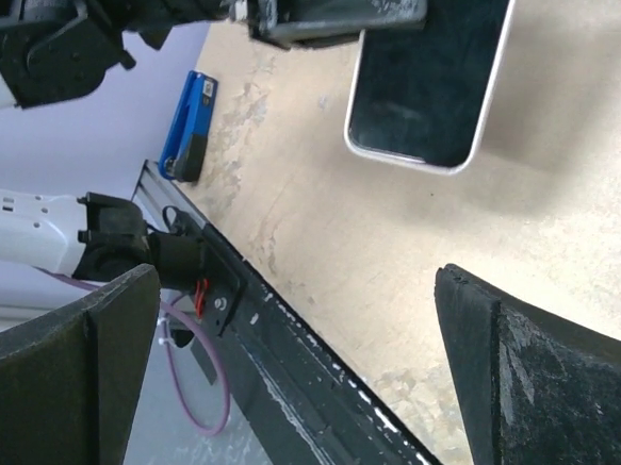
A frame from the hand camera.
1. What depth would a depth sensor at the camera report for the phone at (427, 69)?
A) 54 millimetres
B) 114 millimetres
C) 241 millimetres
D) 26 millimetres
C) 241 millimetres
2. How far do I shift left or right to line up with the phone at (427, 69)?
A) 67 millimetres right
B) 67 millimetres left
A) 67 millimetres right
